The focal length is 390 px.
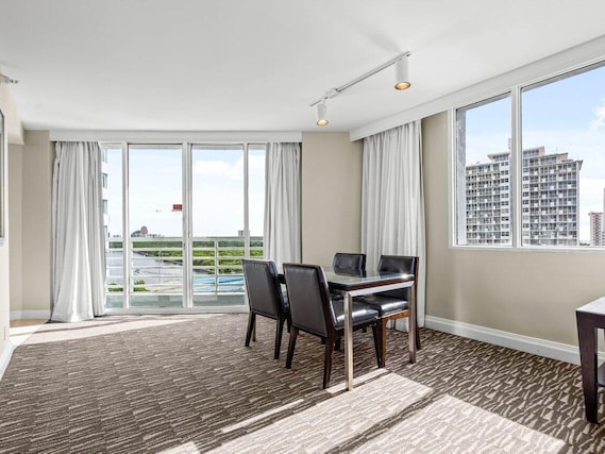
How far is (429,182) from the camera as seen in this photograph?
13.9 ft

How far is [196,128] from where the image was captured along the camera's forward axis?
5056 millimetres

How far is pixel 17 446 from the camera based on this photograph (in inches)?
81.1

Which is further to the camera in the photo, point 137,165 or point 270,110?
point 137,165

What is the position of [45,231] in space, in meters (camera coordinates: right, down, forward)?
(-3.32, 0.06, 5.11)

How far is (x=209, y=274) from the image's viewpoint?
5396 mm

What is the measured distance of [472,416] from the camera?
2.22 meters

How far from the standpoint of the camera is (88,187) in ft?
17.1

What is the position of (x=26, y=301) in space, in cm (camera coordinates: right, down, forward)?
(-354, 96, 509)

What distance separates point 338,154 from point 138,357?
3.38m

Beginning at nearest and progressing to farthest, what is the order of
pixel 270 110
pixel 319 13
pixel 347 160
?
pixel 319 13
pixel 270 110
pixel 347 160

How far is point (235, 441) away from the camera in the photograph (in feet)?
6.65

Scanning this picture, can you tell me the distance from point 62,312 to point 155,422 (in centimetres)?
353

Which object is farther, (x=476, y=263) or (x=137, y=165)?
(x=137, y=165)

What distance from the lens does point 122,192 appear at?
5299mm

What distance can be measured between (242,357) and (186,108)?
269 centimetres

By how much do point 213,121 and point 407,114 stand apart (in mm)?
2327

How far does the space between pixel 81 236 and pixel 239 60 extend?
3441 mm

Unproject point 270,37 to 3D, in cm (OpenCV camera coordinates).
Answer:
(-22, -133, 272)

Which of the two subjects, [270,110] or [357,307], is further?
[270,110]

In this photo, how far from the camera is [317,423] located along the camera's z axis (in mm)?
2192

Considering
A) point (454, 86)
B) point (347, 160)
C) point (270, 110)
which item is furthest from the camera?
point (347, 160)

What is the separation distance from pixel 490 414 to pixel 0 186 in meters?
3.76
